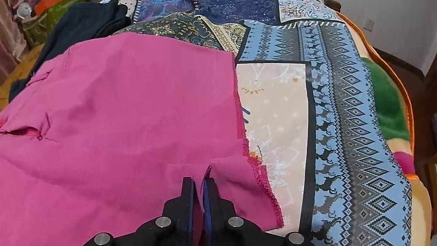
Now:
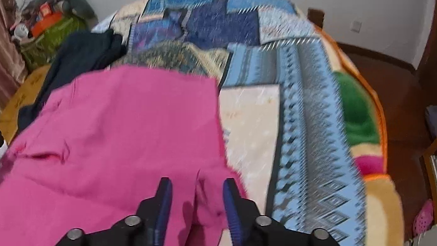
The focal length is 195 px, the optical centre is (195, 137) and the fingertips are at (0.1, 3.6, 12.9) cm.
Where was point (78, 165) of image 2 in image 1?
[59, 142]
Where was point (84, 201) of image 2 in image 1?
[62, 187]
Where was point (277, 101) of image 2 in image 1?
[304, 81]
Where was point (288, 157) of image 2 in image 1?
[323, 146]
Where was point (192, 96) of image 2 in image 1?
[206, 69]
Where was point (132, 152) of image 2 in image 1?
[128, 128]
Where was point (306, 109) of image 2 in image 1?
[336, 93]
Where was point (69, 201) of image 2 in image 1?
[44, 187]
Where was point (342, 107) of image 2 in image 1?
[374, 95]
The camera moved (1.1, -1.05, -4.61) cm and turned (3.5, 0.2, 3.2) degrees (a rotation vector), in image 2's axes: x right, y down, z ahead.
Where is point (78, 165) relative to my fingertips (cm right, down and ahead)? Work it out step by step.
Match in image 1: (59, 142)
Lens distortion: too large to triangulate
Depth ≈ 16.8 cm
Right of the camera ≈ -11.7 cm
Down from the camera ≈ 2.8 cm
Offset = (right, down, depth) − fingertips = (-11.7, 2.8, 16.8) − (0.1, 3.6, 12.9) = (-11.8, -0.8, 3.9) cm
Is that point where the fingertips would close? no
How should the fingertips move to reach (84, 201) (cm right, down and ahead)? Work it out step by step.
Match in image 1: (62, 187)
Lens distortion: too large to triangulate
Depth ≈ 15.5 cm
Right of the camera ≈ -10.6 cm
Down from the camera ≈ 6.0 cm
Offset = (right, down, depth) − fingertips = (-10.6, 6.0, 15.5) − (0.1, 3.6, 12.9) = (-10.7, 2.4, 2.6) cm
Is that point where the fingertips would close? no
